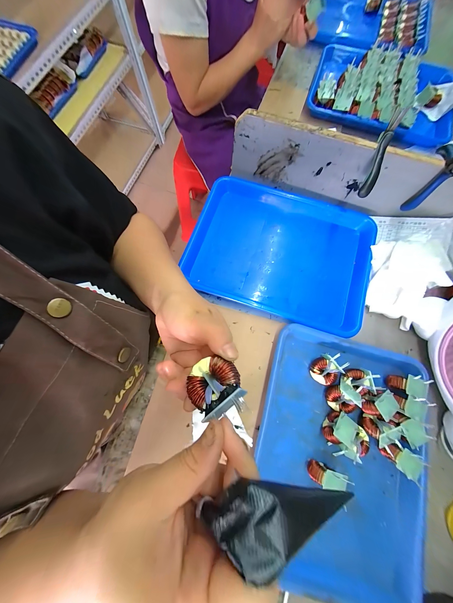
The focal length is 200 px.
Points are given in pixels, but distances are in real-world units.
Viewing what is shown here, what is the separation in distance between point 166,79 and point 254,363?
2.608ft

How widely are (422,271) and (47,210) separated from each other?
0.504m

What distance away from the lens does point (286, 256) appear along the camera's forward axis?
15.56 inches

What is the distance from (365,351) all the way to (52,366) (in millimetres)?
412

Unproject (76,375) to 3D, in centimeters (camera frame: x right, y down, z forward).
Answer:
(-13.8, 6.9, 18.3)

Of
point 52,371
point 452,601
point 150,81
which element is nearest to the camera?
point 52,371

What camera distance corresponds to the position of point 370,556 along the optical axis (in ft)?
0.898

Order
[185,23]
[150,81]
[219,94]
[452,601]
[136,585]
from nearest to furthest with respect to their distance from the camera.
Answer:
1. [136,585]
2. [452,601]
3. [185,23]
4. [219,94]
5. [150,81]

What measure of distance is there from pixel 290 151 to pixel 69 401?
1.522 ft

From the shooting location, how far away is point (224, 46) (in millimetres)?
578

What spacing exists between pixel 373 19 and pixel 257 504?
1149 millimetres

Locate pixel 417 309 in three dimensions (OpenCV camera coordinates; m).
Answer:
(0.328, 0.014, 0.341)

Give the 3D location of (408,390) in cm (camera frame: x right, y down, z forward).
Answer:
(27.3, 13.4, 29.7)

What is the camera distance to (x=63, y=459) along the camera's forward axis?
177 millimetres

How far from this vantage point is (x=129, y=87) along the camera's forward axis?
3.676ft

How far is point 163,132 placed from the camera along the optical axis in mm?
1318

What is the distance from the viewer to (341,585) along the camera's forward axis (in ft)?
0.841

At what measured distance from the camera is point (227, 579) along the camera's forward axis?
85 millimetres

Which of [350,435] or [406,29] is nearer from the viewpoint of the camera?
[350,435]

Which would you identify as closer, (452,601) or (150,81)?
(452,601)

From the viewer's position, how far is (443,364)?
30.2cm

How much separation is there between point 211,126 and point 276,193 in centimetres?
40.1

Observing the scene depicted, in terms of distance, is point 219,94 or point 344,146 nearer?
point 344,146
